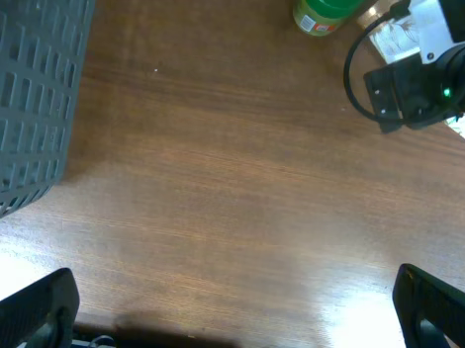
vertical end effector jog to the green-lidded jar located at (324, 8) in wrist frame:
3.1 in up
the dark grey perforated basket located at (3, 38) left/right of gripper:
left
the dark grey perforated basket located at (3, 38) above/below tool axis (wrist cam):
2.3 in up
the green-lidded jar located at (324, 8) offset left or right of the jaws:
3.6 in right
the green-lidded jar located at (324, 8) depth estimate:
13.5 in
